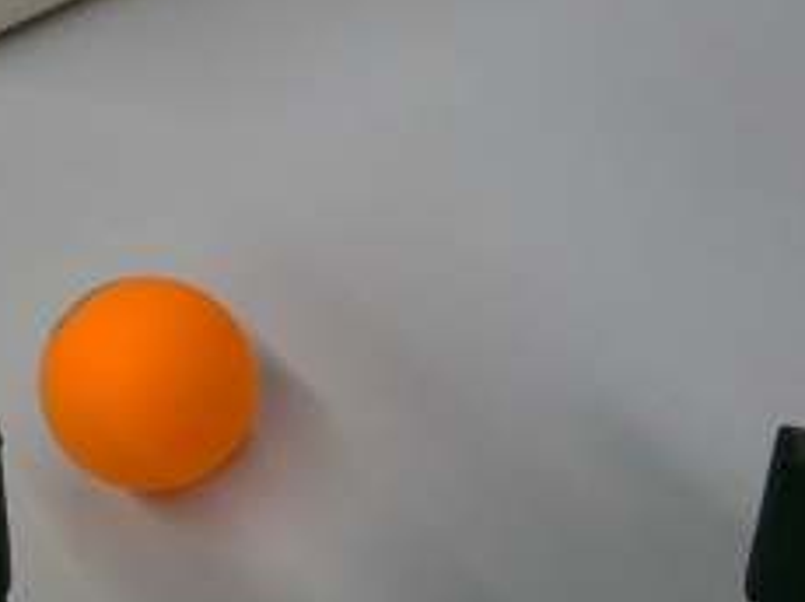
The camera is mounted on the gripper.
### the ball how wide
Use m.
0.038

